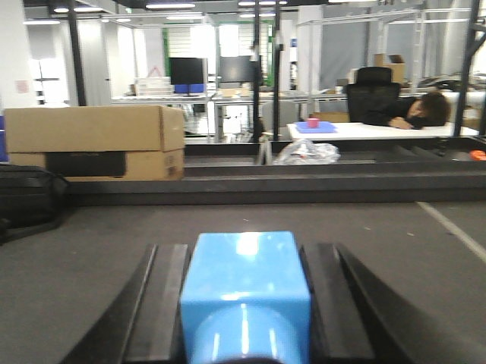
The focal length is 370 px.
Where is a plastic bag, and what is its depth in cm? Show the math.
Position in the image: (301, 152)
Opposite edges: (281, 152), (338, 151)
Span in pixels = sqrt((338 - 281)^2 + (152 - 151)^2) = 57 px
Physical span: about 26.0 cm
Depth = focal length * physical span / span in pixels = 370 * 26.0 / 57 = 168.8 cm
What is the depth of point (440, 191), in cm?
101.3
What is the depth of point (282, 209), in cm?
101.7
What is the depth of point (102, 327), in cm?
7.8
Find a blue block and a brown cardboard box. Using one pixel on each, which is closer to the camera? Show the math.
Blue block: at (245, 297), depth: about 8.1 cm
Brown cardboard box: at (85, 143), depth: about 107.3 cm
Comparison: 8.1 < 107.3
Closer: blue block
